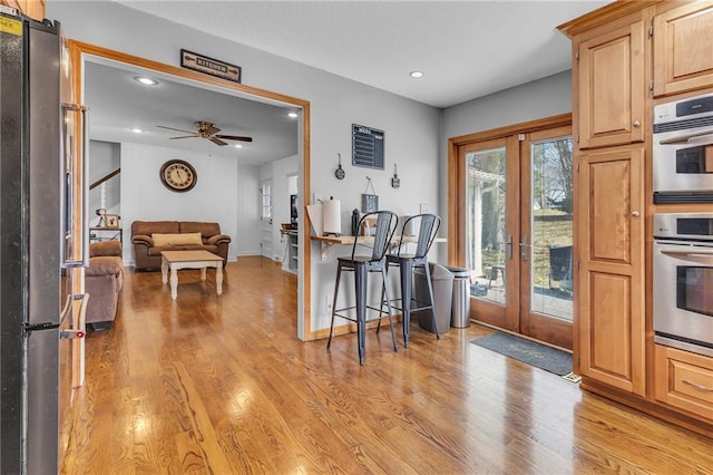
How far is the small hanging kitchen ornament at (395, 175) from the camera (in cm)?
383.2
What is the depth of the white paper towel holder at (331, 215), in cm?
311.9
